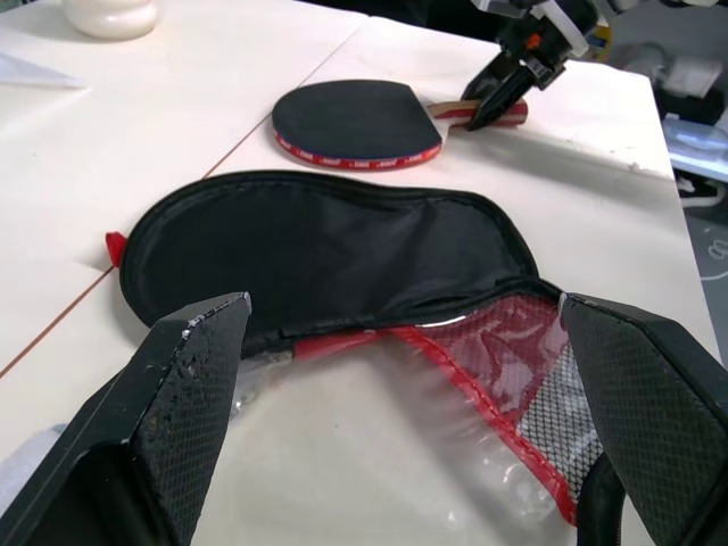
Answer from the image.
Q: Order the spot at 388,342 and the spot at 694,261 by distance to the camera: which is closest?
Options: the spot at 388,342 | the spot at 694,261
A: the spot at 388,342
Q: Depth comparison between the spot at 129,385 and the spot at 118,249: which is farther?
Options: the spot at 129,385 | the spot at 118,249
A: the spot at 118,249
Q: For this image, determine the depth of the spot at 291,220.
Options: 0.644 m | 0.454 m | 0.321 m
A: 0.321 m
